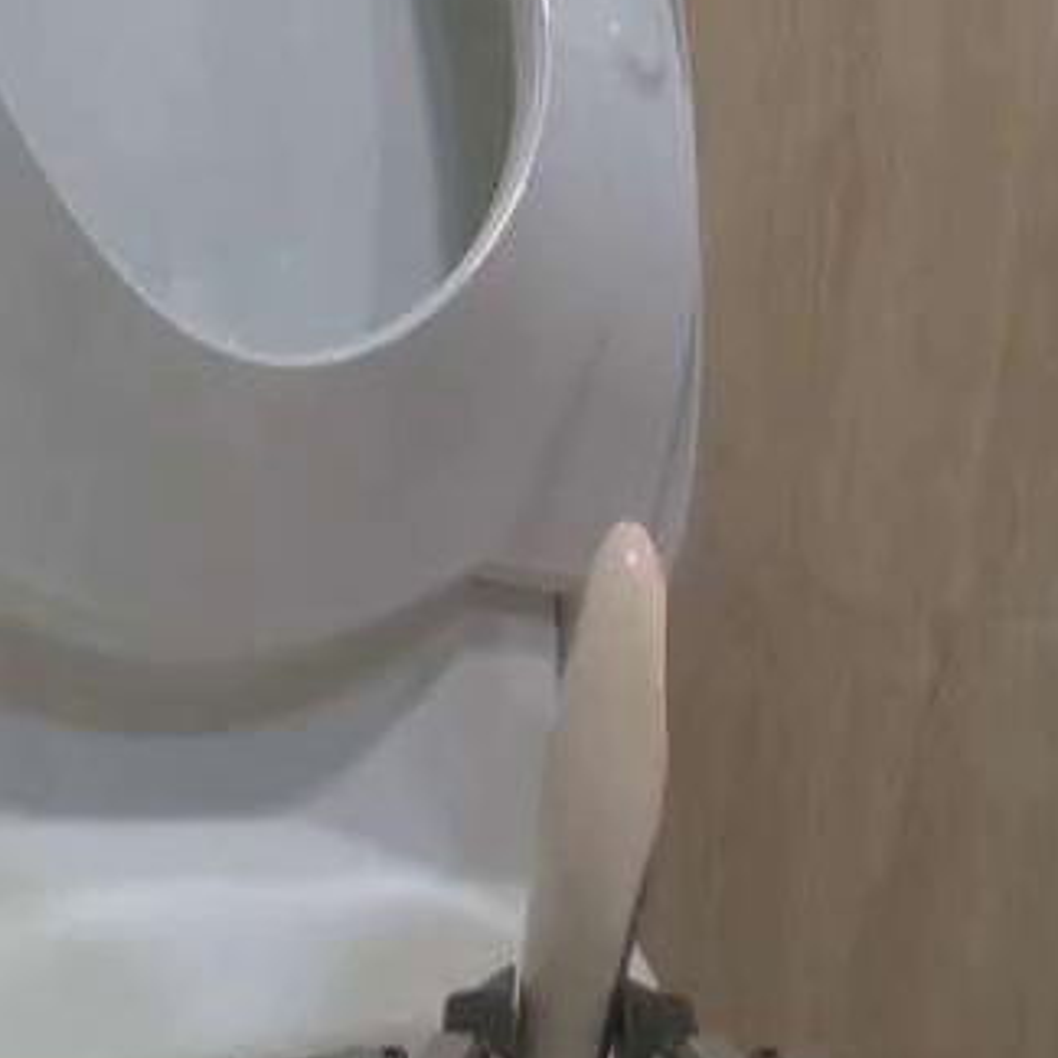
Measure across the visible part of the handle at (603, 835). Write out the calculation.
True span ≈ 2.1 cm
Opposite edges: (538, 827), (655, 842)
Span in pixels = √((655 − 538)² + (842 − 827)²) = 118 px
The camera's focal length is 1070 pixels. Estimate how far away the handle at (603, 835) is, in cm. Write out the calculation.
Depth = focal length × true span / span in pixels = 1070 × 2.1 / 118 = 19.0 cm
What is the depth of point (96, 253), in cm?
26.1
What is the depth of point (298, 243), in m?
0.387
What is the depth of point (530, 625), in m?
0.400
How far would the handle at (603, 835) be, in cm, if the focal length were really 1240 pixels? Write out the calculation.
Depth = focal length × true span / span in pixels = 1240 × 2.1 / 118 = 22.1 cm
